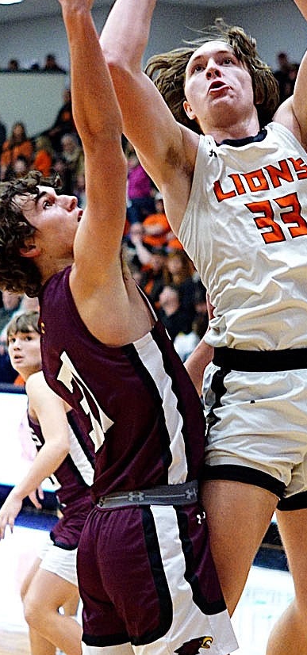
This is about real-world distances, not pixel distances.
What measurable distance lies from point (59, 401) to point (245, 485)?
7.95 ft

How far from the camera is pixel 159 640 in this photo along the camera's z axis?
9.39 ft

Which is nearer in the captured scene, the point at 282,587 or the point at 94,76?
the point at 94,76

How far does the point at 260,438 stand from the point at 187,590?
1.48ft

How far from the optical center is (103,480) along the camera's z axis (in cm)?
305

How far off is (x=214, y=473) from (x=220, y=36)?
119cm

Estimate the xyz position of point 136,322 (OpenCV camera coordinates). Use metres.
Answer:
(-0.04, -0.01, 2.99)

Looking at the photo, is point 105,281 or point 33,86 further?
point 33,86

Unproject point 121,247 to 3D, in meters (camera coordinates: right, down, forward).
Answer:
(-0.07, -0.17, 3.00)

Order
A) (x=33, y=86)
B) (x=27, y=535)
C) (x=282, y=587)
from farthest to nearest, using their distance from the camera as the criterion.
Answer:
1. (x=33, y=86)
2. (x=27, y=535)
3. (x=282, y=587)

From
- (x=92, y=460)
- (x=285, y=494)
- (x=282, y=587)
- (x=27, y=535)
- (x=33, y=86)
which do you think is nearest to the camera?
(x=285, y=494)

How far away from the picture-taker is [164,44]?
22407 millimetres

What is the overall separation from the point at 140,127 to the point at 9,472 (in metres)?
8.80

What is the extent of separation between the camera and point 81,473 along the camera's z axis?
17.9 ft

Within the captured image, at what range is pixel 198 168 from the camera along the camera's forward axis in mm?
3435

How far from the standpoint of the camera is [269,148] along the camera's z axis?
3397 mm

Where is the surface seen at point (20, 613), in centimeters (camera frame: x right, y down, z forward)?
(-74, 159, 770)

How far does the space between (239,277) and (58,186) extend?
19.2 inches

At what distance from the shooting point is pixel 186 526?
9.71 ft

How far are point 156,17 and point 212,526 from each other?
19.9 metres

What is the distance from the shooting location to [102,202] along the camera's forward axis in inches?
112

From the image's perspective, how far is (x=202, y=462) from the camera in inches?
126

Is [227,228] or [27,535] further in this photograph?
[27,535]
